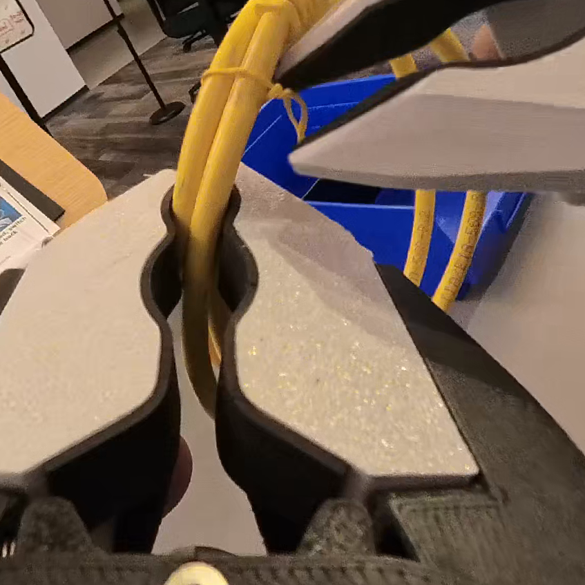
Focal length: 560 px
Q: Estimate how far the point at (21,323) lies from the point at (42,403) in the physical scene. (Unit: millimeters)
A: 16 millimetres
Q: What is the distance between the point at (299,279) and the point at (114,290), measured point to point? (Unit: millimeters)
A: 30 millimetres
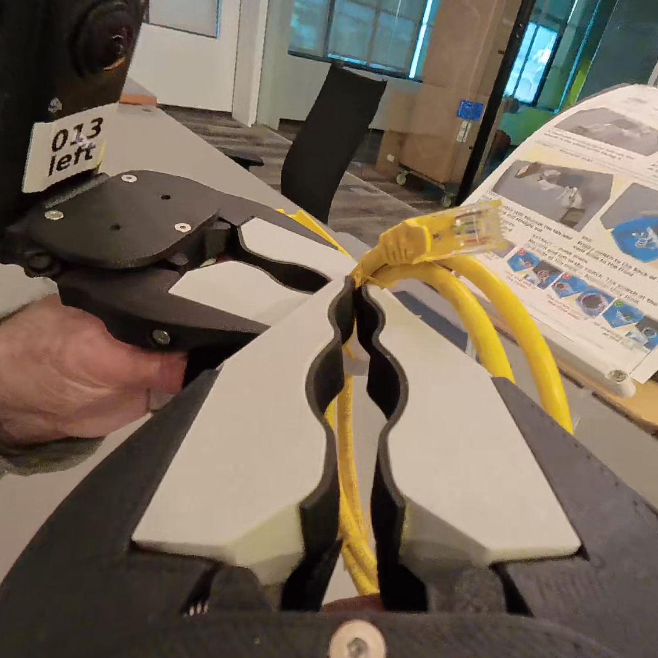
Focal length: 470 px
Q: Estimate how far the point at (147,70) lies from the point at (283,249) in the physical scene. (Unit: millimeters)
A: 5578 millimetres
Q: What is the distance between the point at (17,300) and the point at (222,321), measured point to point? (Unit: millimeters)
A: 600 millimetres
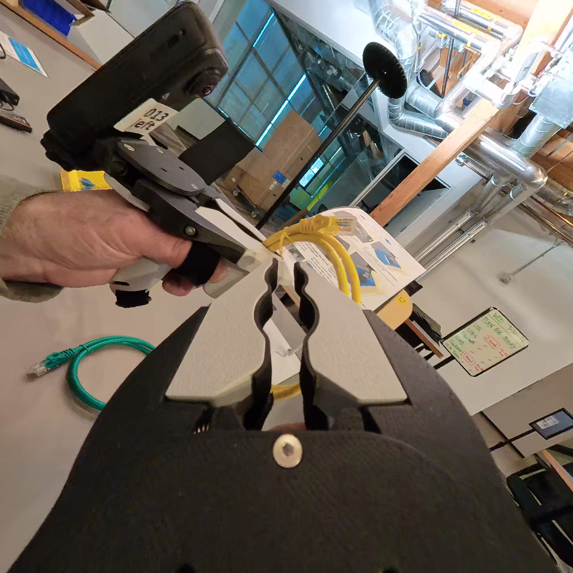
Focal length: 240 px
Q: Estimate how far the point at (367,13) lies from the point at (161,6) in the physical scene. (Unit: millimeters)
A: 3186 millimetres
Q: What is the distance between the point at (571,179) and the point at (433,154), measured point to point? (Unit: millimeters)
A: 1987 millimetres
